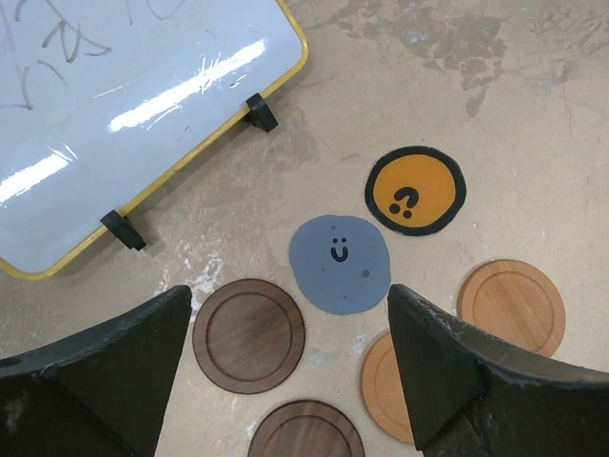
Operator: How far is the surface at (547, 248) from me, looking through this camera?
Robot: I'd estimate 325 mm.
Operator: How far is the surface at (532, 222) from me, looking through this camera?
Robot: I'd estimate 329 mm.
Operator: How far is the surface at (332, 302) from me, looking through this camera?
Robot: I'd estimate 308 mm.
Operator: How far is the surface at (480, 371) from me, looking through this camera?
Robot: I'd estimate 72 mm.
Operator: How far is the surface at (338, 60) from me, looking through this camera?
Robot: I'd estimate 356 mm.
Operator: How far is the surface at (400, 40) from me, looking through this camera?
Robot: I'd estimate 363 mm.
